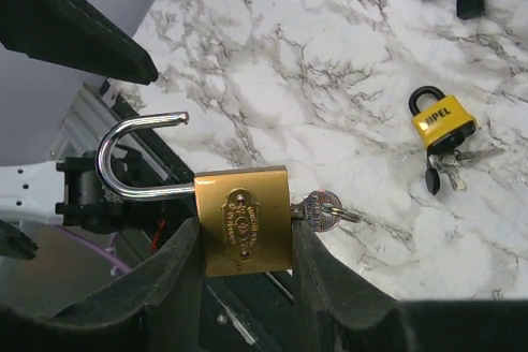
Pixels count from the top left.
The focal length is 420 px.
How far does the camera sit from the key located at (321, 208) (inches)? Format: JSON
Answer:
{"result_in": 5.7}
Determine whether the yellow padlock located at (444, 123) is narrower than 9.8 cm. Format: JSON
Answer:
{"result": true}
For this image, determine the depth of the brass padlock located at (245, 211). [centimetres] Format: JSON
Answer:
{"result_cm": 13.9}
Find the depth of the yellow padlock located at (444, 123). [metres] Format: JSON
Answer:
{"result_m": 0.377}
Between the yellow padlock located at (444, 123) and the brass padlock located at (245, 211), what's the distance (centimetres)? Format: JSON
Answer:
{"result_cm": 29.7}
